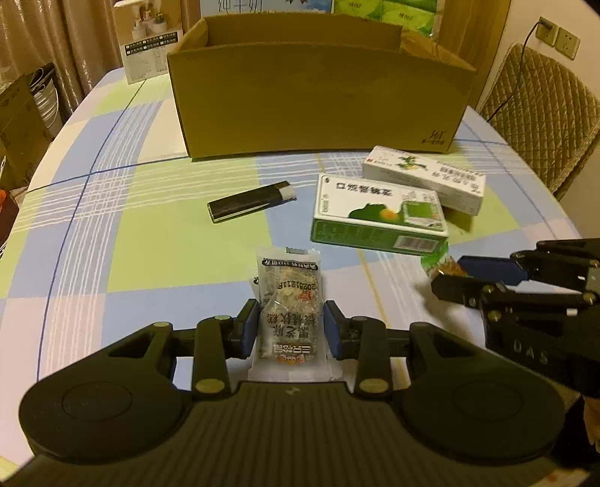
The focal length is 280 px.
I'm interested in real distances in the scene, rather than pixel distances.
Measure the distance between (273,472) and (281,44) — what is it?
0.264 m

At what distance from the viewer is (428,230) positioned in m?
0.206

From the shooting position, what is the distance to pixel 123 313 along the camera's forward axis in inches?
7.20

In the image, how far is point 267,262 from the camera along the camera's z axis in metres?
0.152

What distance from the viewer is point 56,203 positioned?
0.248m

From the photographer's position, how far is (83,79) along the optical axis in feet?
3.214

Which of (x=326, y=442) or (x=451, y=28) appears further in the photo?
(x=451, y=28)

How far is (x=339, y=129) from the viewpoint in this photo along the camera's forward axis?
0.284m

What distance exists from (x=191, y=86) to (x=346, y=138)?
0.572ft

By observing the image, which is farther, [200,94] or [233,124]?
[233,124]

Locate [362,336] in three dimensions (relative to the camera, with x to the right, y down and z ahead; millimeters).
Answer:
(24, 33, 89)

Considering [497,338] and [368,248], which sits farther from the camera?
[368,248]

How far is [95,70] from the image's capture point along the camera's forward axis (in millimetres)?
995

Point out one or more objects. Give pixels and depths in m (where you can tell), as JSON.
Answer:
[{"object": "green medicine box", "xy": [379, 217], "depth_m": 0.212}, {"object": "open cardboard box", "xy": [319, 100], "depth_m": 0.252}, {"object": "white medicine box", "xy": [423, 180], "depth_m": 0.236}, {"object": "black lighter", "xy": [251, 202], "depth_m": 0.246}, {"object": "clear snack packet", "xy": [289, 299]}, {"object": "checked cloth", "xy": [149, 232], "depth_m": 0.231}]

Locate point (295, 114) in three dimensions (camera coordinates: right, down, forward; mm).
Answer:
(3, -126, 264)

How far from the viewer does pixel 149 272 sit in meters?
0.207

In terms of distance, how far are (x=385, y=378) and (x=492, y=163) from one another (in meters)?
0.412

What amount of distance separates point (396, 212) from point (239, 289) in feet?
0.454
